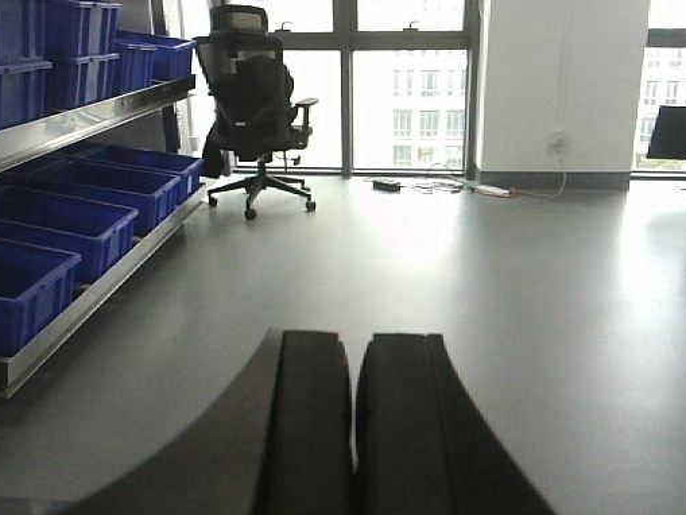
Please tell me the depth of point column 609, row 283 as seen from the camera. Measure in m. Round it. Reply in plain English. -> Its depth is about 2.6 m.
What's the distance from my viewpoint to point column 638, row 112, in m? Round it. Reply in plain English. -> That's 3.8 m.
Could you estimate how far point column 132, row 57 is from the camera, in m? Round it. Reply in plain English. -> That's 2.3 m.
